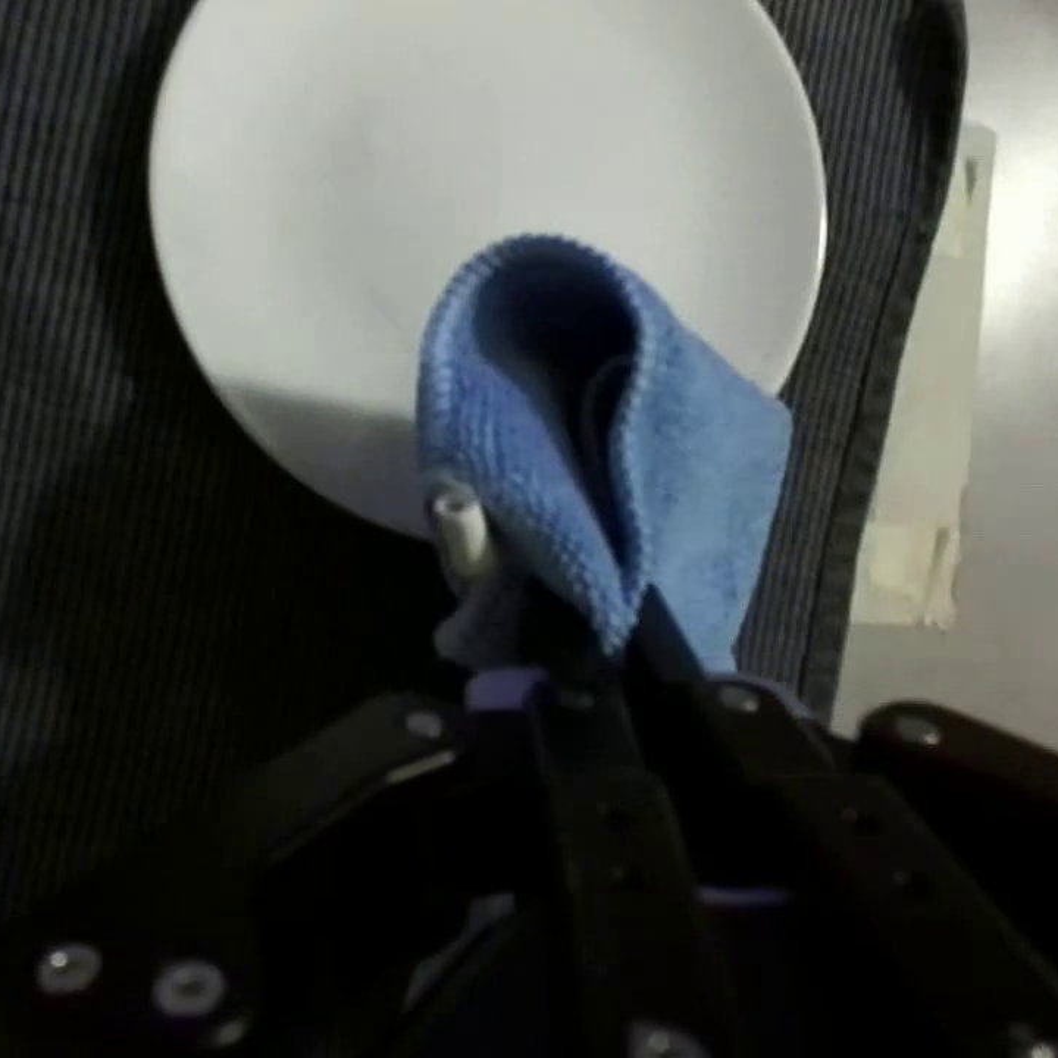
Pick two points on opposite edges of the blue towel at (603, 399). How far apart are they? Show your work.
Real size ≈ 5.3 cm
Opposite edges: (601, 648), (605, 258)
Apparent size = √((605 − 601)² + (648 − 258)²) = 390 px
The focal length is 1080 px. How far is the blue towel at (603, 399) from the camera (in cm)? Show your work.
Distance from the camera = focal length × real size / apparent size = 1080 × 5.3 / 390 = 14.7 cm
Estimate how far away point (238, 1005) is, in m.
0.086
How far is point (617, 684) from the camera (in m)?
0.135
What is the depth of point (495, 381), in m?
0.149
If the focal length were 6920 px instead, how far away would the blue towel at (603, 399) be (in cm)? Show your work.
Distance from the camera = focal length × real size / apparent size = 6920 × 5.3 / 390 = 94.0 cm
